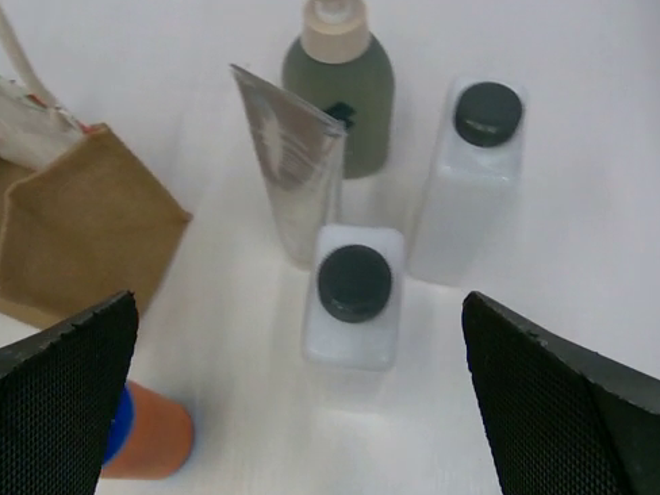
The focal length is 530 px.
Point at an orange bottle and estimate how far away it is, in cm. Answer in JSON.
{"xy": [152, 426], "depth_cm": 30.4}
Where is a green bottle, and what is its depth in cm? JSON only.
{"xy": [338, 71], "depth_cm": 36.0}
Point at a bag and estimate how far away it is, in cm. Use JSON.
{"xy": [16, 206], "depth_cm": 31.1}
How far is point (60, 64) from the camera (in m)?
0.565
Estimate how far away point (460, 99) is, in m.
0.288
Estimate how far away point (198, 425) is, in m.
0.394
